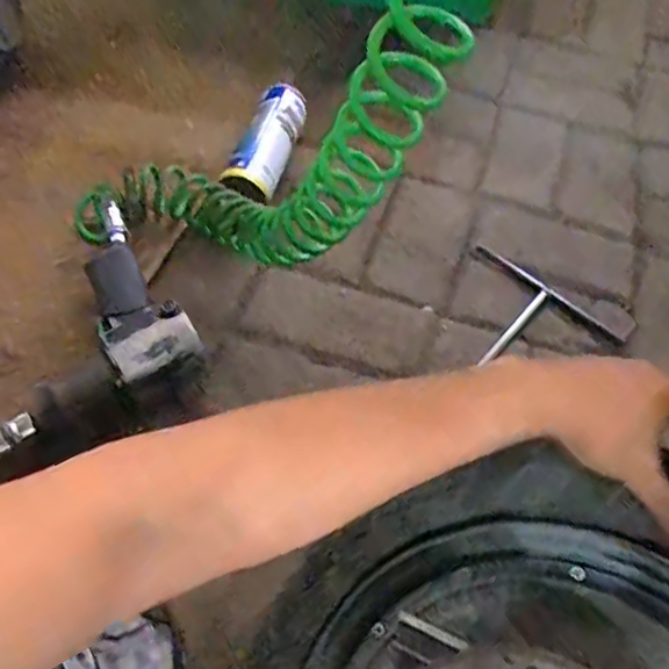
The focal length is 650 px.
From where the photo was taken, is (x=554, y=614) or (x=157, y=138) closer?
(x=554, y=614)

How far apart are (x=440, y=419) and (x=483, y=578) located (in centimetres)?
15.9

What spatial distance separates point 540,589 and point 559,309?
1.408ft

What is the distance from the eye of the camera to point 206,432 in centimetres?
27.2

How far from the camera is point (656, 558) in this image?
15.04 inches

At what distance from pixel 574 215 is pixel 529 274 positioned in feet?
0.513

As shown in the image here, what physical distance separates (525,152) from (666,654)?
71.0cm

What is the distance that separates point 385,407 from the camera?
30.9 centimetres

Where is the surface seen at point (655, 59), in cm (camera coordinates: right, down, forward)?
(53.7, -45.9, 109.1)

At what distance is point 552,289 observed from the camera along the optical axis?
0.784 meters

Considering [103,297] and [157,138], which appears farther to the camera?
[157,138]

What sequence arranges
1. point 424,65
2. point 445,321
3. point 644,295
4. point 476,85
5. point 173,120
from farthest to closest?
point 173,120
point 476,85
point 644,295
point 445,321
point 424,65

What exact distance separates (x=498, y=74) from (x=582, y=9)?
0.360 metres

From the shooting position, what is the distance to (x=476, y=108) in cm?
93.0

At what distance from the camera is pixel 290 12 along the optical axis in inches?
40.79

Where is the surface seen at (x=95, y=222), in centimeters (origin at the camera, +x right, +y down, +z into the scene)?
(-28.8, -13.5, 78.6)

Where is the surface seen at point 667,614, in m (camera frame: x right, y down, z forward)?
(0.189, 0.159, 0.370)

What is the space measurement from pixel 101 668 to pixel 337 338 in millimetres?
372

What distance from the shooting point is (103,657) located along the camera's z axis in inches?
20.26

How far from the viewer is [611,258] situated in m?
0.851

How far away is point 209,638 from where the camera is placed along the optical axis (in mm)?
529

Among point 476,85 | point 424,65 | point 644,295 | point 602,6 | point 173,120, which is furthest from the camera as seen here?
point 602,6

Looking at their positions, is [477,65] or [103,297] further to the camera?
[477,65]
